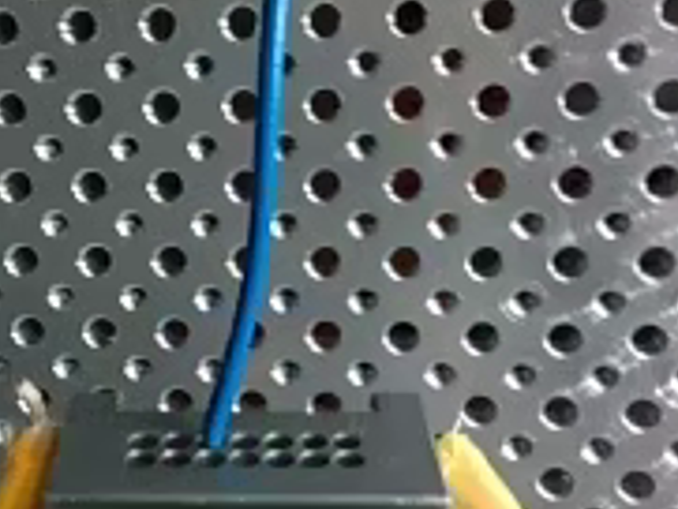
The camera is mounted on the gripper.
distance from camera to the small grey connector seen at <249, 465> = 11.8 centimeters
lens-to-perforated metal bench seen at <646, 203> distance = 28.1 centimeters
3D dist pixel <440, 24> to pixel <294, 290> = 7.5 centimeters
